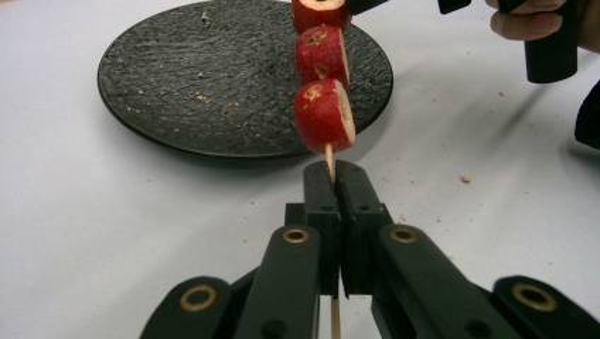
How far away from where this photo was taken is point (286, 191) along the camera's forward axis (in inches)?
7.03

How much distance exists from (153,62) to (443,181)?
0.220 metres

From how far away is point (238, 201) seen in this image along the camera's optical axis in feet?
0.563

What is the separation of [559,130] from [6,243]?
1.172ft

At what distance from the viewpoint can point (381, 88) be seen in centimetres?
21.6

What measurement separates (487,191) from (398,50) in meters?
0.172

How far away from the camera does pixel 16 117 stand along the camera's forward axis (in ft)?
0.659

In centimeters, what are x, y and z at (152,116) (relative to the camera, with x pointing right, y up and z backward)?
(-8.9, 3.2, -18.3)

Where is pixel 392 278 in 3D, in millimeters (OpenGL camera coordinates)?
(19, -22, -63)

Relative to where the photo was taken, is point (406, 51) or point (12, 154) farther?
point (406, 51)

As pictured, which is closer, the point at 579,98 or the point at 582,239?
the point at 582,239

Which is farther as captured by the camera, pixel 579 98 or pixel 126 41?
pixel 579 98

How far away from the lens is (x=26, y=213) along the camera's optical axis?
0.157 metres

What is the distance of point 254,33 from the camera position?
10.79 inches

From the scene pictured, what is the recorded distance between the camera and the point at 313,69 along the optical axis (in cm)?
11.9

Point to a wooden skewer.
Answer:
(329, 156)

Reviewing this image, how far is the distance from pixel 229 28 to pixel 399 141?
18.0 centimetres

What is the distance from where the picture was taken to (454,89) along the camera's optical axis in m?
0.261
